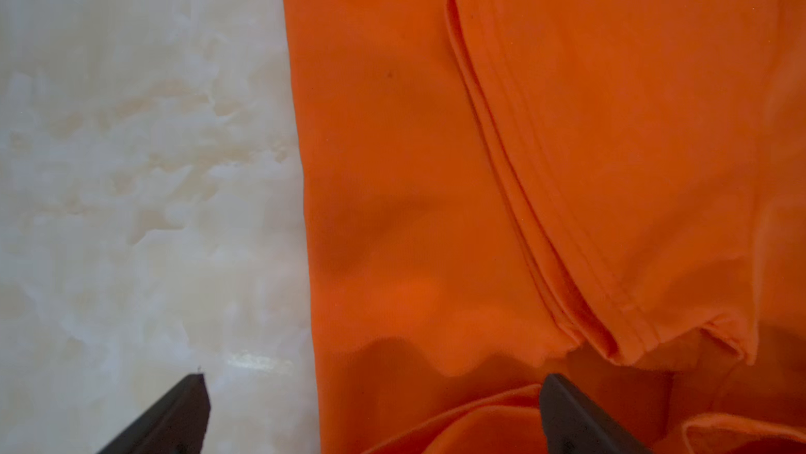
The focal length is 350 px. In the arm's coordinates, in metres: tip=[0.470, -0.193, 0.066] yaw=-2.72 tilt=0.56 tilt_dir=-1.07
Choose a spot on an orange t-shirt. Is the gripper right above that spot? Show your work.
Orange t-shirt: pixel (584, 108)
Spot straight below the gripper: (383, 342)
Error right in the picture: about 0.082 m
Error up in the picture: about 0.087 m
Picture right, in the arm's axes = (cos(yaw), sin(yaw)) = (cos(-2.72), sin(-2.72)) = (-0.912, -0.409)
Picture up, in the arm's axes = (-sin(yaw), cos(yaw)) = (0.409, -0.912)
Move = error right * picture right + error up * picture up = 0.082 * (-0.912, -0.409) + 0.087 * (0.409, -0.912) = (-0.039, -0.113) m
New position = tip + move = (0.470, -0.193) + (-0.039, -0.113) = (0.431, -0.306) m
Length of the move = sqrt((-0.039)^2 + (-0.113)^2) = 0.120 m
Lined up (within 0.02 m)? 0.120 >= 0.02, so no
